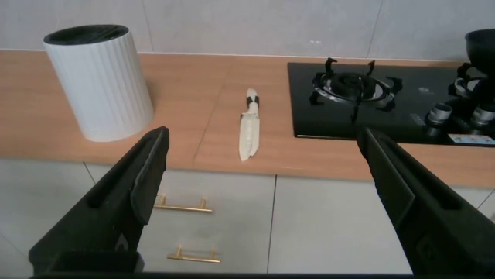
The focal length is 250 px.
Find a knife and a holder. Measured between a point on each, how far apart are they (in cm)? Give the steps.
Knife: pixel (249, 133), depth ~ 52.4 cm
Holder: pixel (101, 81), depth ~ 44.5 cm
Offset across the image ~ 27.8 cm
Depth offset = 52.4 - 44.5 = 7.9 cm
Total distance = sqrt(offset across the image**2 + depth offset**2) = sqrt(27.8**2 + 7.9**2) = 28.9 cm
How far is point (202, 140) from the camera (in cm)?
52.9
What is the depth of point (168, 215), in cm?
60.9
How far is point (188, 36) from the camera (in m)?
0.93
